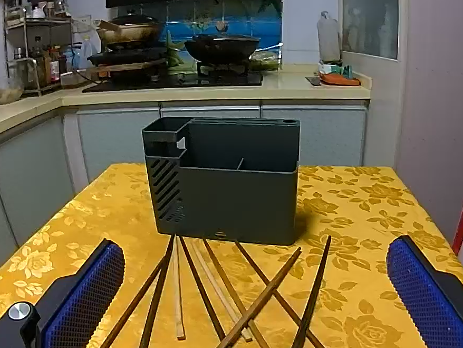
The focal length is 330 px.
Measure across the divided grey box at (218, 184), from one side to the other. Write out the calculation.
Actual size ≈ 17.3 cm
Opposite edges: (217, 239), (221, 118)
Size in the image = sqrt((221 - 217)^2 + (239 - 118)^2) = 121 px
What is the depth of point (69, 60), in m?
1.43
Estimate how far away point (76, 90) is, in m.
1.28
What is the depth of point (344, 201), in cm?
55.7
